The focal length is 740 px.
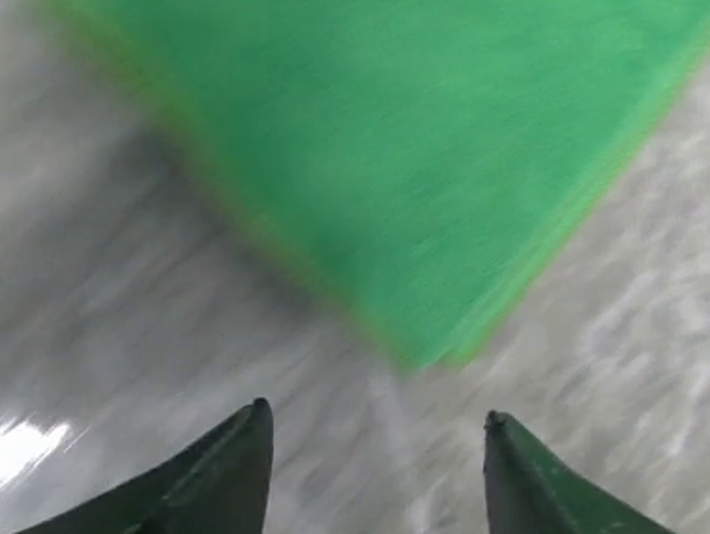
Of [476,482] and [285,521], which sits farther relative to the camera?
[476,482]

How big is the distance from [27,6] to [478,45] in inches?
4.36

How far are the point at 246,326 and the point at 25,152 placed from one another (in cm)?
6.8

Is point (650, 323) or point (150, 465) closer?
point (150, 465)

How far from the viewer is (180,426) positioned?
0.200 m

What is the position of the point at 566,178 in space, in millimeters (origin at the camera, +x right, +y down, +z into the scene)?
(65, -27, 224)

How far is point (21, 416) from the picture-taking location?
7.26 inches

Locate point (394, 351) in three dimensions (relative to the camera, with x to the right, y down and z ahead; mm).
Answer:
(12, 25, 213)

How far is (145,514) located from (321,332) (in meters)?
0.124

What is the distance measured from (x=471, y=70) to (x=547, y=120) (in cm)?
3.0

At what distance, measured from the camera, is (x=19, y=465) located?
7.32 inches

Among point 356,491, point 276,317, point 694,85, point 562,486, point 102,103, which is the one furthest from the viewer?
point 694,85

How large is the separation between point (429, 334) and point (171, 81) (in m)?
0.098

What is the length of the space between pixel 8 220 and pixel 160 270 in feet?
0.118

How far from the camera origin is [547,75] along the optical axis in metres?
0.214

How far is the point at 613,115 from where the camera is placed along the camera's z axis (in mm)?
225

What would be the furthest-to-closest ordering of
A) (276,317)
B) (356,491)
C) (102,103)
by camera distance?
(356,491) → (276,317) → (102,103)

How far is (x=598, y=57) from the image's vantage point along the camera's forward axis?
220mm

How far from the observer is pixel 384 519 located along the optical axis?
0.232m

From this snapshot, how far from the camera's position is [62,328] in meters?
0.184

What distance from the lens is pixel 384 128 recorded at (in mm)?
199

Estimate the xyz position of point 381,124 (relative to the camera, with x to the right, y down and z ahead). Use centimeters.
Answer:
(0.7, -3.7, 19.8)

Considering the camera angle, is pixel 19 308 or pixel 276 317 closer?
pixel 19 308
